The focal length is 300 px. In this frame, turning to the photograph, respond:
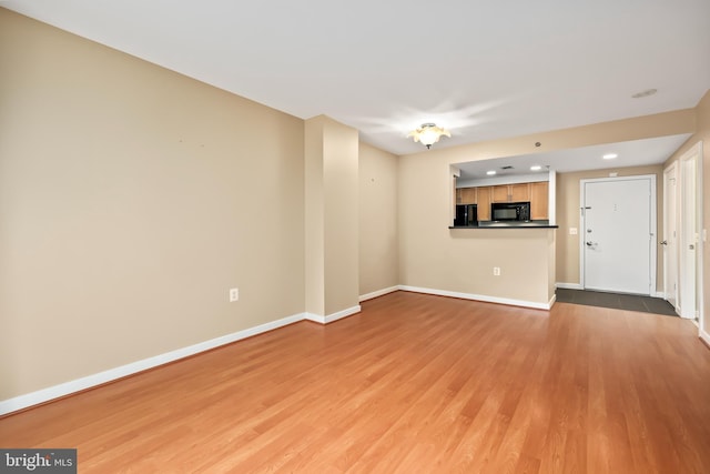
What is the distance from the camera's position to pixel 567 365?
8.35ft

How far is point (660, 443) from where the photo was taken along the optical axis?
1.61 metres

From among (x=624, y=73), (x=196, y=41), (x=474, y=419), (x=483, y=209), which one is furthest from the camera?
(x=483, y=209)

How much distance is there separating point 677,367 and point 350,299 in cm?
313

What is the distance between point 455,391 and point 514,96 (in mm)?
2781

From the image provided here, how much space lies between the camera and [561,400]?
203cm

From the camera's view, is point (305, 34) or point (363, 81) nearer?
point (305, 34)

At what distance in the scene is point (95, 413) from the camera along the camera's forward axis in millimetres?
1876

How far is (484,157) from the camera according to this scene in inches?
179

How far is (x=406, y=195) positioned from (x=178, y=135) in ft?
12.3

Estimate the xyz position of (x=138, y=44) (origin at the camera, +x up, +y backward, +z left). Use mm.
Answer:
(1408, -2215, 1591)

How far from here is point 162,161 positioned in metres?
2.51

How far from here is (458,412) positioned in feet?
6.22

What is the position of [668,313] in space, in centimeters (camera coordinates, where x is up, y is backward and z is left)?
(-101, -399, -414)

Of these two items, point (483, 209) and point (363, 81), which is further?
point (483, 209)

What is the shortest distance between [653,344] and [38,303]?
5133mm

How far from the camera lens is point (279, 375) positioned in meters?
2.37

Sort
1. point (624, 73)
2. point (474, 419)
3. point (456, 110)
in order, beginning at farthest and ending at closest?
1. point (456, 110)
2. point (624, 73)
3. point (474, 419)

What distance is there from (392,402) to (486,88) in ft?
9.26

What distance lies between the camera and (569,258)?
18.9 ft

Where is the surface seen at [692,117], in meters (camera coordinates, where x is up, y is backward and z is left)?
(1.29, -3.24, -3.63)

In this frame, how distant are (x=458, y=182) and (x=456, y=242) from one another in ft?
7.65

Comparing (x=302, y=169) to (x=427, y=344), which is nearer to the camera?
(x=427, y=344)
